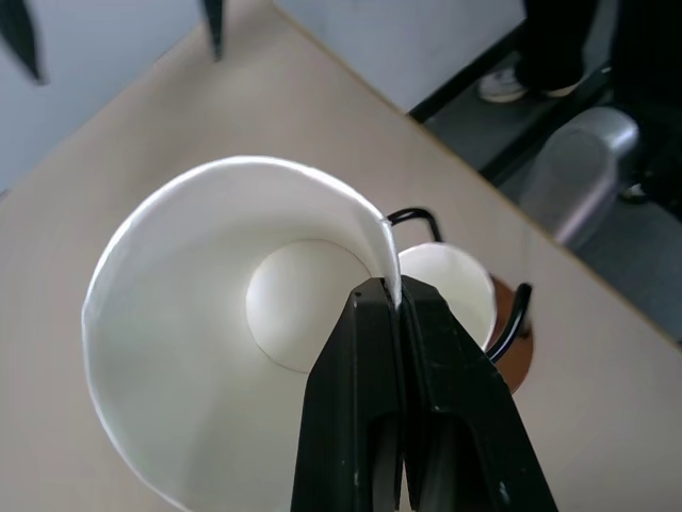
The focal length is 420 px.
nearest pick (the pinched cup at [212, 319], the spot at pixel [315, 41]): pinched cup at [212, 319]
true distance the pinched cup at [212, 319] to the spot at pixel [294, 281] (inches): 1.2
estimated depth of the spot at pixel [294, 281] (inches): 6.0
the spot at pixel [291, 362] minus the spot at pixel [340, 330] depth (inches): 3.1
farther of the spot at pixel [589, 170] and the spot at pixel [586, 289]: spot at pixel [589, 170]
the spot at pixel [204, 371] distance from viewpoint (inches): 4.9
